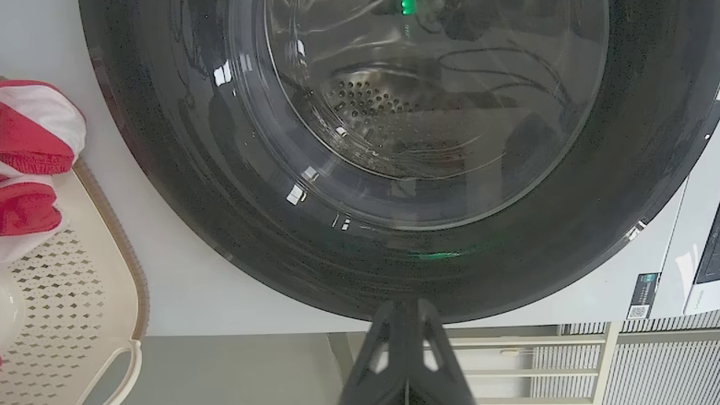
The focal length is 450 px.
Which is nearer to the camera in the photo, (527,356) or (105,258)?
(105,258)

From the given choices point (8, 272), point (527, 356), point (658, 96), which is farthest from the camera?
point (527, 356)

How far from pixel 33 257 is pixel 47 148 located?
0.557ft

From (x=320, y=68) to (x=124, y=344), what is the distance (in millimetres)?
343

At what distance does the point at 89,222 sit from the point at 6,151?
0.399 feet

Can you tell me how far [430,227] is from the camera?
0.423 metres

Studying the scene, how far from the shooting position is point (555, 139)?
394 mm

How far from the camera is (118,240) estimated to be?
1.590ft

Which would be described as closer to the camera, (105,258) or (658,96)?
(658,96)

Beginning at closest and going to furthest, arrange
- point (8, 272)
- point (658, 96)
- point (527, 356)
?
1. point (658, 96)
2. point (8, 272)
3. point (527, 356)

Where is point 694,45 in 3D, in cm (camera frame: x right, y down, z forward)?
(23.6, -11.2, 29.9)

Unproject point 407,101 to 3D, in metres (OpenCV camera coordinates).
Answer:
(0.044, -0.092, 0.420)

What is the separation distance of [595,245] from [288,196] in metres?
0.280

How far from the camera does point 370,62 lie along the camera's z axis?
41.4 cm

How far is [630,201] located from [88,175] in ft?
1.621

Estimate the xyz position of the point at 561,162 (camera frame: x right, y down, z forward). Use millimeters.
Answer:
(173, -34, 375)

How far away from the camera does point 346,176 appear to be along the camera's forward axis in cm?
45.3

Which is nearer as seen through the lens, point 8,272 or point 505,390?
point 8,272

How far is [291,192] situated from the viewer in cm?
43.3

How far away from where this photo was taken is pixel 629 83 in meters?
0.329

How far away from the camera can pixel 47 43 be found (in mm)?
404

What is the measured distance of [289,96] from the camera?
434 mm

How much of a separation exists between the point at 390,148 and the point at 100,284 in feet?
1.119
